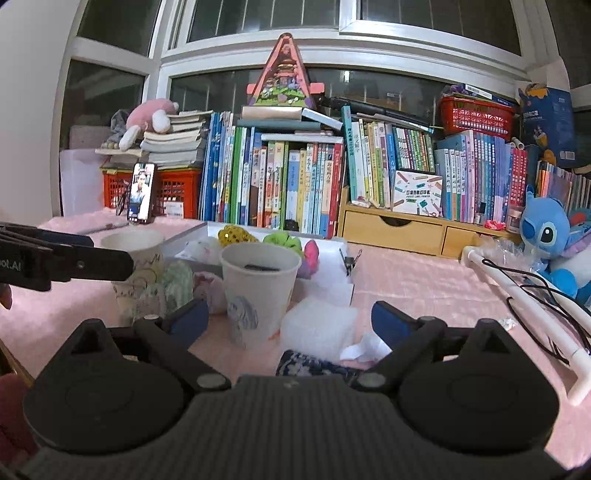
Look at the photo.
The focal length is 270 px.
> What's the as-the-crow-flies distance from the elephant cup at <259, 288> to the spot at pixel <424, 111>? [inches] Digits only.
34.0
> Compute the depth of the elephant cup at <259, 288> in camera coordinates. [inches] Digits only.
8.8
> Nearer to camera: the dark blue patterned scrunchie at <314, 366>, or the spot at pixel <60, 203>?
dark blue patterned scrunchie at <314, 366>
> What is the depth value of the spot at pixel <424, 111>? [inches] Digits only.
30.8
> Please compare the spot at pixel <409, 293> and the spot at pixel <447, 242> and say which is nearer to the camera.
spot at pixel <409, 293>
